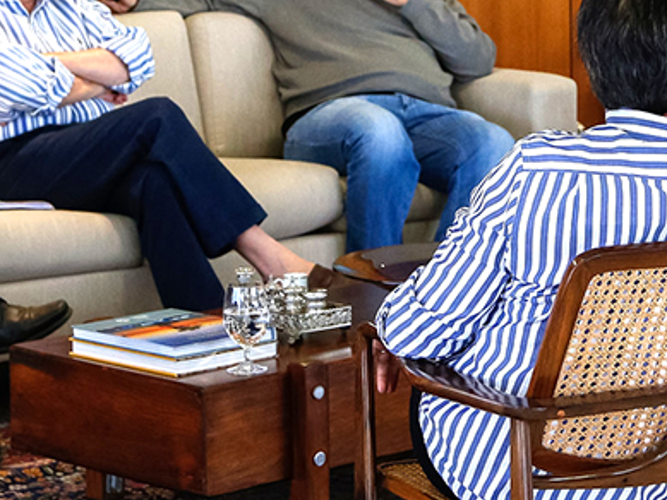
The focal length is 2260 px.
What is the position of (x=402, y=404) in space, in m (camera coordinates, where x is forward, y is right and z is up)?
(4.32, 0.13, -0.30)

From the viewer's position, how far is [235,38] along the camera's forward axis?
20.4ft

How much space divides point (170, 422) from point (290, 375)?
232 mm

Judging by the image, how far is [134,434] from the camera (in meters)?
4.18

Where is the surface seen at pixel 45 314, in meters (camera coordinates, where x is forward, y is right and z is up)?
(5.12, -0.64, -0.14)

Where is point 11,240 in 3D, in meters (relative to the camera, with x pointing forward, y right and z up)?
(5.20, -0.73, 0.02)

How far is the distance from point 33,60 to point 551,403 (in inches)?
118

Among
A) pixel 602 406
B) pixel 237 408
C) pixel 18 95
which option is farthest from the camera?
pixel 18 95

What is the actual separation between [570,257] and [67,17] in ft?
10.3

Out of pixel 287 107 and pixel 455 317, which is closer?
pixel 455 317

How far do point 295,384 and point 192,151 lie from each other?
1.34 meters

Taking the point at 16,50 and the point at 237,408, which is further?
the point at 16,50

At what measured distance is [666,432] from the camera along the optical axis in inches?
115

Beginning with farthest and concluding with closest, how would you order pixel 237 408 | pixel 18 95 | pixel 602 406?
pixel 18 95 → pixel 237 408 → pixel 602 406

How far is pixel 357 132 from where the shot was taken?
582 cm

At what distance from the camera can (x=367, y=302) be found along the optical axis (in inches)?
185

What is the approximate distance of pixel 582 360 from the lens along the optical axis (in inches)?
110

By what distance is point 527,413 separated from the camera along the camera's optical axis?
2.77 metres

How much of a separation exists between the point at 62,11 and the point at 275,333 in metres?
1.75

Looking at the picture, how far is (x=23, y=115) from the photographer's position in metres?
5.61

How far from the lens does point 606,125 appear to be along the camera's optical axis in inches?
115

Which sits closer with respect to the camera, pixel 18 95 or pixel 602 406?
pixel 602 406

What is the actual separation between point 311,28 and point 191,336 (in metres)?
2.17
